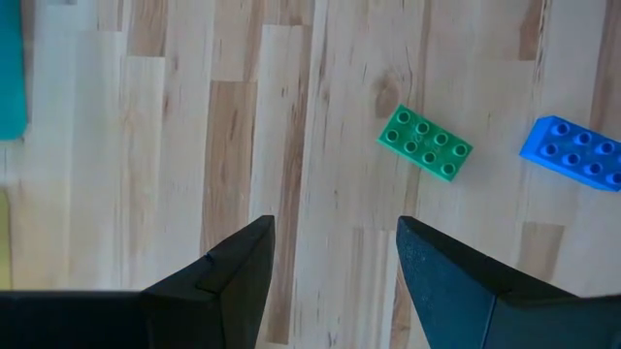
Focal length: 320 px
Which sideways error, left or right from the camera's view, does the gripper have when the green block near (x=412, y=136) is the reference?
left
Nudge the blue block near (x=570, y=149) a little leftward in the picture: are the green block near (x=412, y=136) and the blue block near (x=570, y=149) then closer together or further apart?
closer together
